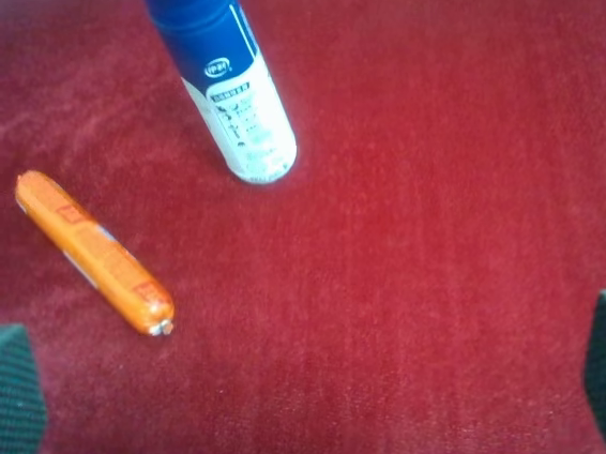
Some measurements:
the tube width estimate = 2.9 cm
